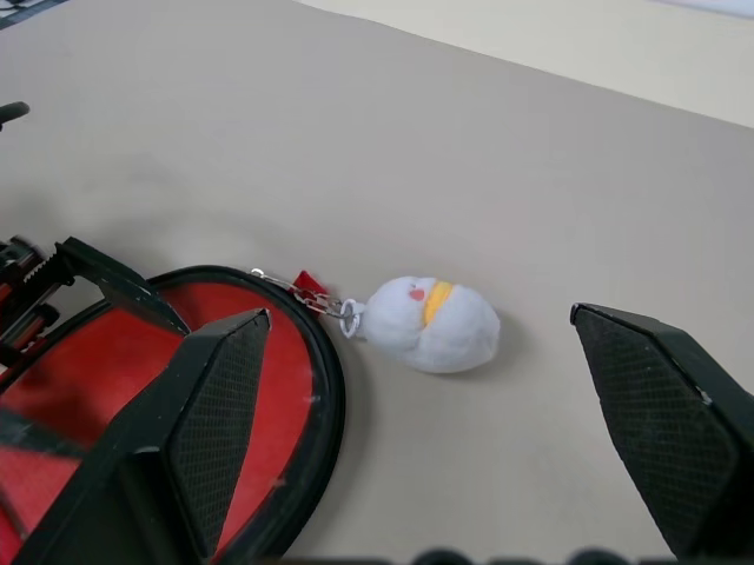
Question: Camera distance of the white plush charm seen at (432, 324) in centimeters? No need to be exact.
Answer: 22 cm

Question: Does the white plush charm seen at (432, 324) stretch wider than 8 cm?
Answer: No

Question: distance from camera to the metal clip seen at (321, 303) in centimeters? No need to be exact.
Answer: 26 cm

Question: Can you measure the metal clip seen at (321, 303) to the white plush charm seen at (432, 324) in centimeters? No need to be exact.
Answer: 7 cm

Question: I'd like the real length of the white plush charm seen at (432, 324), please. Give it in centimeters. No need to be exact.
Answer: 9 cm

